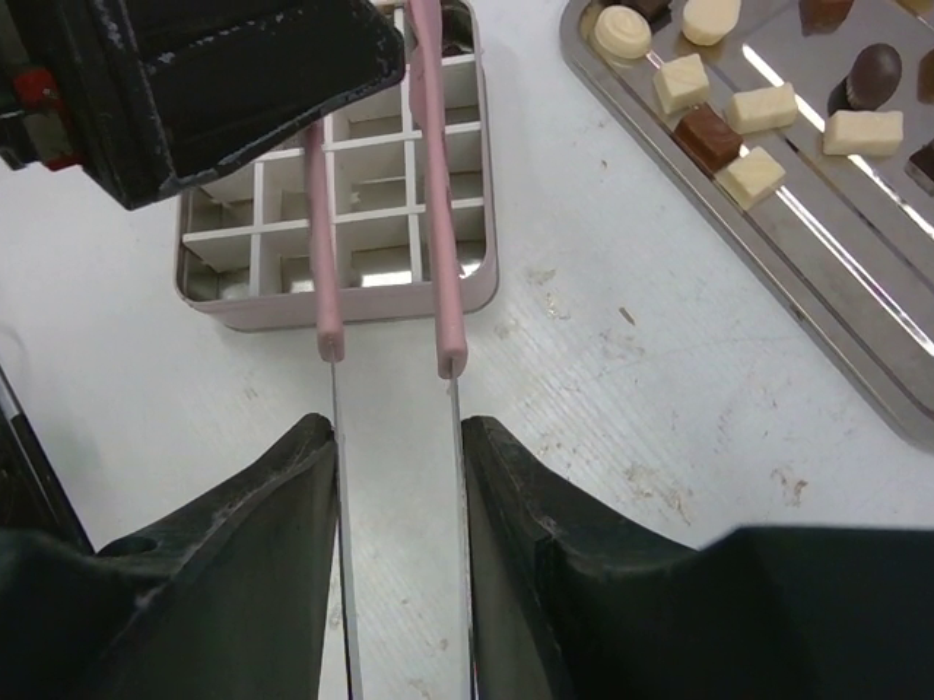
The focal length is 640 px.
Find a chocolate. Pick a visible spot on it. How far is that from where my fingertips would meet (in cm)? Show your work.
Where the fingertips would meet: pixel (398, 426), depth ≈ 14.9 cm
Chocolate: pixel (705, 137), depth ≈ 36.6 cm
Ahead = object depth − fingertip depth = 36.6 − 14.9 = 21.7 cm
Right of the fingertips ≈ 17.4 cm
Down from the fingertips ≈ -14.1 cm
Total distance = √(ahead² + right² + down²) = √(21.7² + 17.4² + (-14.1)²) = 31.2 cm
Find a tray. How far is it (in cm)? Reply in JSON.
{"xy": [908, 292], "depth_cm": 33.9}
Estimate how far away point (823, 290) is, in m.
0.35
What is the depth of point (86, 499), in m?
0.40
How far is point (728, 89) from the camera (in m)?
0.38
